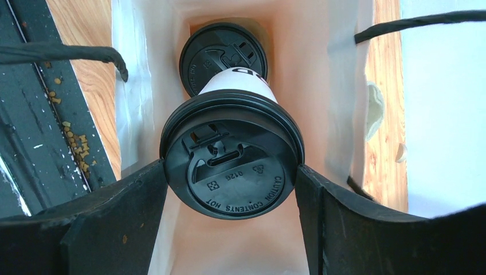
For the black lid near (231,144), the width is 8.2 cm.
